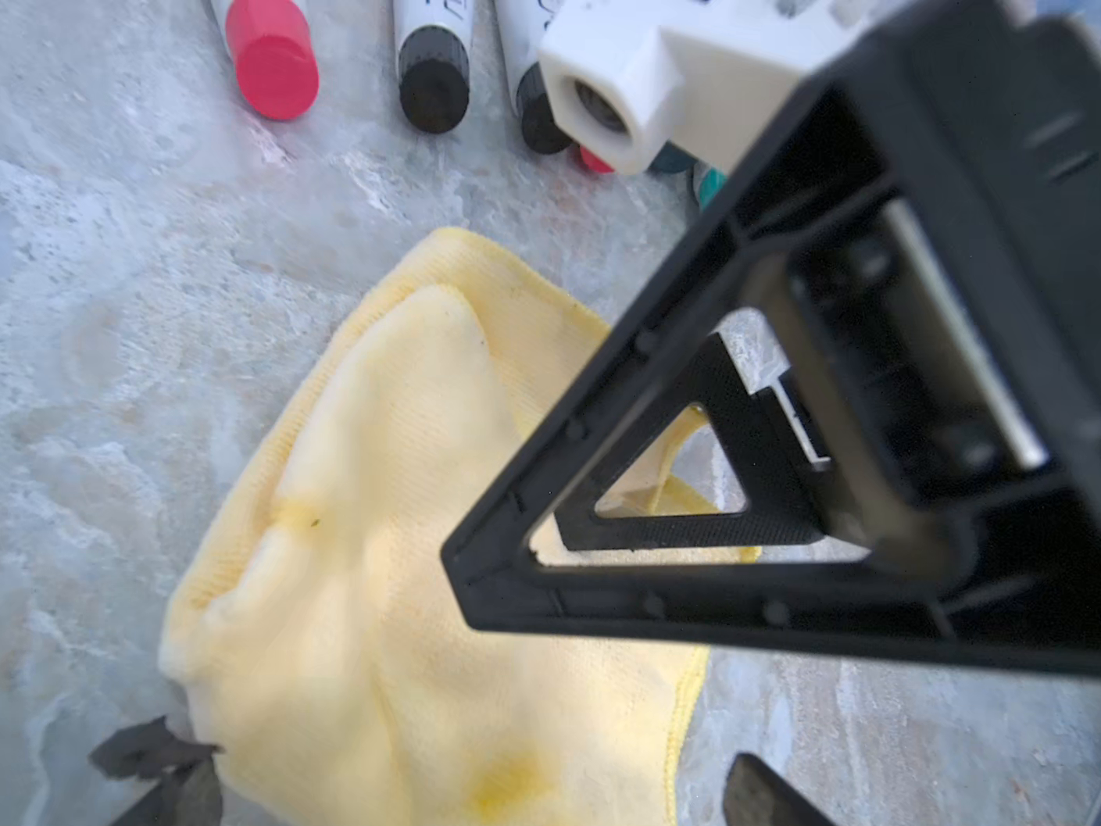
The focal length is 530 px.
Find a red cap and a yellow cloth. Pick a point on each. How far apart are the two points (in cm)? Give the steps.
Red cap: pixel (272, 56), depth ≈ 16.7 cm
Yellow cloth: pixel (384, 567), depth ≈ 14.3 cm
Difference across the image ≈ 15.3 cm
Depth difference = 16.7 - 14.3 = 2.4 cm
Distance = √(difference across the image² + depth difference²) = √(15.3² + 2.4²) = 15.5 cm
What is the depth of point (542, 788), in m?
0.137
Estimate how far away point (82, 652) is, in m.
0.122
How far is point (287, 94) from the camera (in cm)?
17.7
